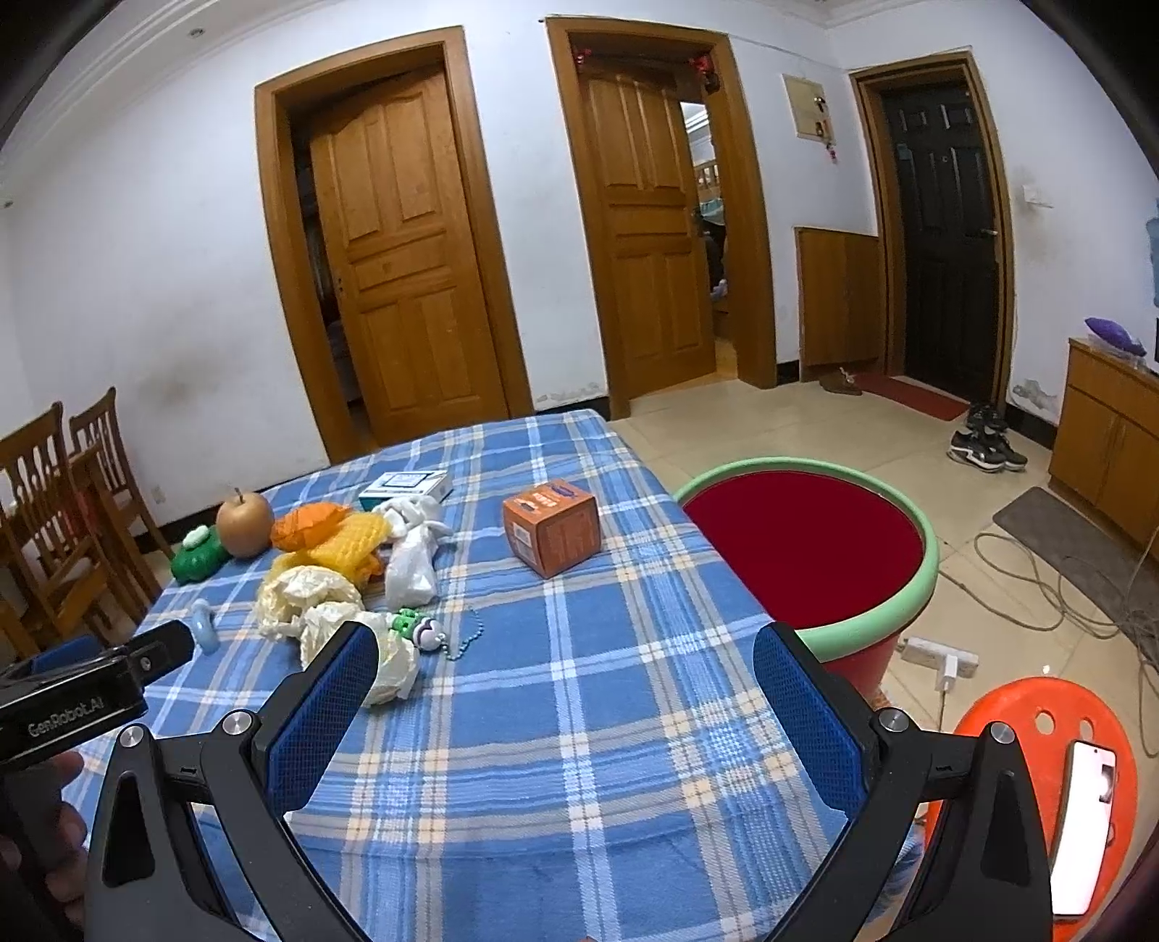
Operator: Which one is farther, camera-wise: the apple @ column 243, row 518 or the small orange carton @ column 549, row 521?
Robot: The apple.
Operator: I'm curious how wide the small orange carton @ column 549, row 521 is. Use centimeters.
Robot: 6.3 cm.
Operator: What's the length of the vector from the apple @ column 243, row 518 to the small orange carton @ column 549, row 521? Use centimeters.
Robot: 32.2 cm.
